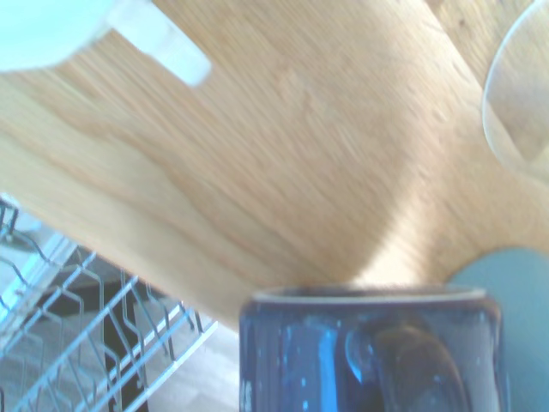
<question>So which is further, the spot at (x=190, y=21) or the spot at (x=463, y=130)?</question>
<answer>The spot at (x=463, y=130)</answer>
